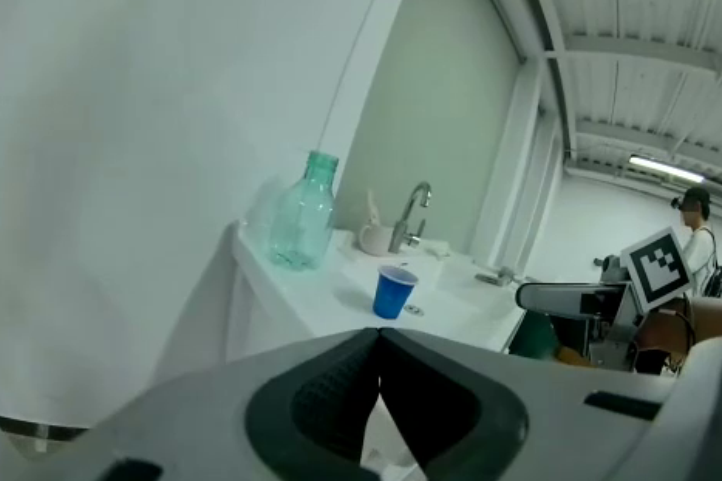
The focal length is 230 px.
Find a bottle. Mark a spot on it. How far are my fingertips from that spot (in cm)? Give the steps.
Where the fingertips would meet: at (391, 321), depth ≈ 11.0 cm
Bottle: at (305, 209), depth ≈ 44.7 cm
Ahead = object depth - fingertip depth = 44.7 - 11.0 = 33.7 cm
Right of the fingertips ≈ -14.5 cm
Down from the fingertips ≈ -6.3 cm
Distance = √(ahead² + right² + down²) = √(33.7² + (-14.5)² + (-6.3)²) = 37.2 cm
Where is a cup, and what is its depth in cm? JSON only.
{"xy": [395, 286], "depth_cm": 36.7}
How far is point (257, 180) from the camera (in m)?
0.497
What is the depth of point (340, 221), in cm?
80.4
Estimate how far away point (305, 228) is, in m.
0.452
